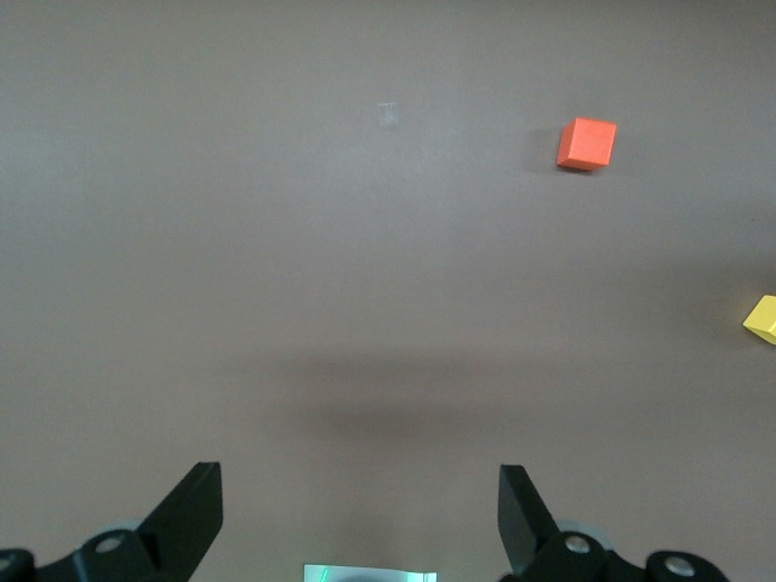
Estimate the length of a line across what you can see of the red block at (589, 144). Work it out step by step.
Actual size: about 5.9 cm
Edges: (562, 139), (612, 149)
Size in pixels = sqrt((612 - 562)^2 + (149 - 139)^2) = 51 px
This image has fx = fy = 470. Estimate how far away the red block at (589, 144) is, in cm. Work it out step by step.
Depth = focal length * actual size / size in pixels = 470 * 5.9 / 51 = 54.4 cm
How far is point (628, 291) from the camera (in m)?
0.622
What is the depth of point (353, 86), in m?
0.599
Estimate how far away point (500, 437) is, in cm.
65.6
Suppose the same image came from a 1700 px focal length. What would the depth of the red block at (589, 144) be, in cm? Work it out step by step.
Depth = focal length * actual size / size in pixels = 1700 * 5.9 / 51 = 196.7 cm
